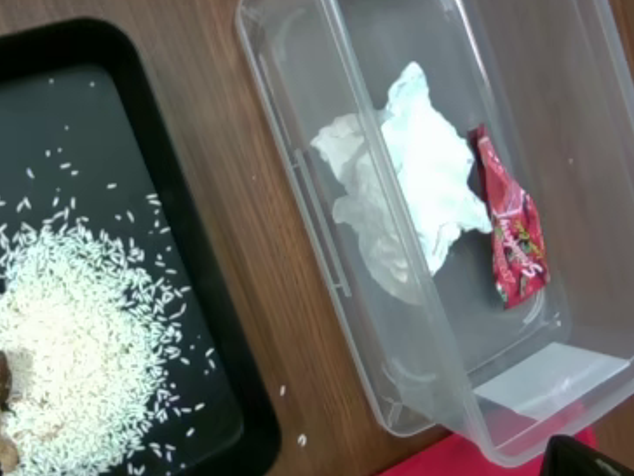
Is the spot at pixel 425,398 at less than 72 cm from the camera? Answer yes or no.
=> Yes.
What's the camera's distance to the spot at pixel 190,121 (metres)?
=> 0.35 m.
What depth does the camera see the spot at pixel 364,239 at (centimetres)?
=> 37 cm.
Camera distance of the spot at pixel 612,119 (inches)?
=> 15 in.
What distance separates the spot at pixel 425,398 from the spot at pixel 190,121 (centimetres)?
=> 25 cm.
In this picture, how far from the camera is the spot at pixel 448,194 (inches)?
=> 15 in.
